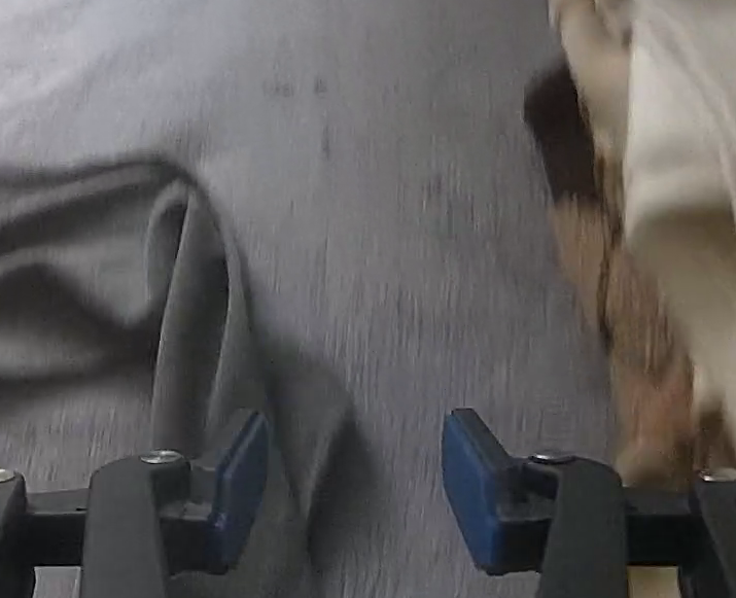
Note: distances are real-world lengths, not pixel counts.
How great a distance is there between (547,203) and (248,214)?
0.11m

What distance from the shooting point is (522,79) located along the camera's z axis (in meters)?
0.30

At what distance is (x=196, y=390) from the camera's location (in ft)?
0.77

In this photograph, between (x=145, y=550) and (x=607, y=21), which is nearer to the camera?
(x=145, y=550)

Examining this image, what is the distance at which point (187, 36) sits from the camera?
372 mm

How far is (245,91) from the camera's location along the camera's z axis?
0.33m

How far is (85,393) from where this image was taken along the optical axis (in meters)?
0.24

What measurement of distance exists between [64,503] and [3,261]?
0.754 feet

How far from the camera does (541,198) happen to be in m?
0.26

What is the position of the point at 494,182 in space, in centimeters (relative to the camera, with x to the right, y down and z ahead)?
(4.5, -4.1, 26.9)

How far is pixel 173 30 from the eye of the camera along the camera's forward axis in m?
0.38

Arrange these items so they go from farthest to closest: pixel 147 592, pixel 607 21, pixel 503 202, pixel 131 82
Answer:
1. pixel 131 82
2. pixel 503 202
3. pixel 607 21
4. pixel 147 592

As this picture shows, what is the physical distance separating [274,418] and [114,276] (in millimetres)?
92

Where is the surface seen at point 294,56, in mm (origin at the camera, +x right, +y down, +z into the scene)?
(-34, -112, 340)

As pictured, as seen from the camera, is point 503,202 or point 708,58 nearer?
point 708,58

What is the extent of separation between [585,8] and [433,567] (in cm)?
15.9

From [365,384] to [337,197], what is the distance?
0.08 m

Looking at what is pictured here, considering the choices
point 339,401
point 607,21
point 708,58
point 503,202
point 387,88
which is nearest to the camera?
point 708,58

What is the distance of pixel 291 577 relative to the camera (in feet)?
0.63

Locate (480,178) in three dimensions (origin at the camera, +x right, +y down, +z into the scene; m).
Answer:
(0.040, -0.043, 0.271)

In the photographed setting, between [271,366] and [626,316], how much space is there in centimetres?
10.9

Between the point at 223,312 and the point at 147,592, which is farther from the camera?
the point at 223,312

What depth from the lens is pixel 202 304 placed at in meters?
0.25
